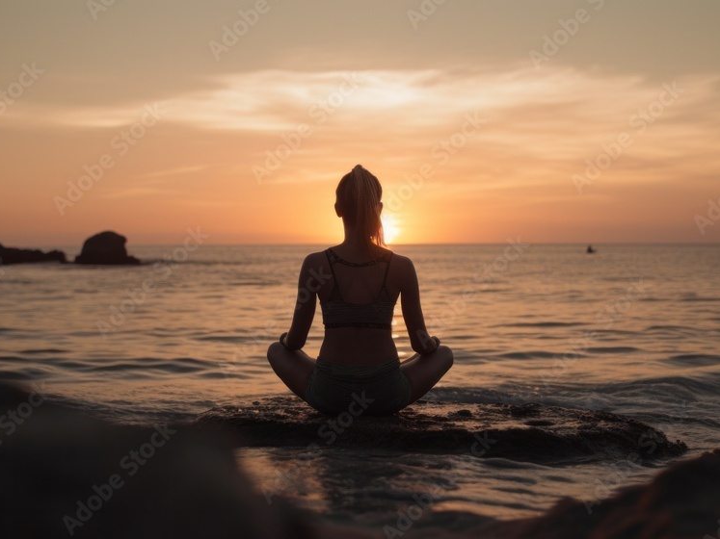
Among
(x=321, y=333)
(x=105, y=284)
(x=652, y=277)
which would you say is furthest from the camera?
(x=652, y=277)

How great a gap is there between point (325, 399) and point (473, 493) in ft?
6.30

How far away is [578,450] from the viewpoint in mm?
5297

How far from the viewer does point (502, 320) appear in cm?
1784

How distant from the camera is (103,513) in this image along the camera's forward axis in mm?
2477

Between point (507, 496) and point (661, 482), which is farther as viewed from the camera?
point (507, 496)

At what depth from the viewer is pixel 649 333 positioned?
14613 millimetres

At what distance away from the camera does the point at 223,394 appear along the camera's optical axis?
8531 mm

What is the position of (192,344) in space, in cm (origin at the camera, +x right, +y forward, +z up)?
(-303, 1310, -135)

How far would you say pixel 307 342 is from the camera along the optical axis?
14075 mm

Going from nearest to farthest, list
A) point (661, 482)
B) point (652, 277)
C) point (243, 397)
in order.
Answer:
1. point (661, 482)
2. point (243, 397)
3. point (652, 277)

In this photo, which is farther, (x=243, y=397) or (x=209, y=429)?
(x=243, y=397)

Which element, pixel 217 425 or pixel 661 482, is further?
pixel 217 425

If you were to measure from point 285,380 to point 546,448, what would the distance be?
2.19 metres

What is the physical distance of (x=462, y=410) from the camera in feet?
21.2

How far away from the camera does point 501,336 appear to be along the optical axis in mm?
14432

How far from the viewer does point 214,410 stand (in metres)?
6.56

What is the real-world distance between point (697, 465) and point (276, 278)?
1745 inches

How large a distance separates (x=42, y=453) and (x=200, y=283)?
36.0m

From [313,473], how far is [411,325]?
1.82m

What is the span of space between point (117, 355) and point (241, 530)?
31.7 ft

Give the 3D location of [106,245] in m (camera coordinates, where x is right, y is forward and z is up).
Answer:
(-20.43, 58.53, 1.90)

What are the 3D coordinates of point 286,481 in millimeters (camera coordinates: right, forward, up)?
(-439, 4350, -1275)
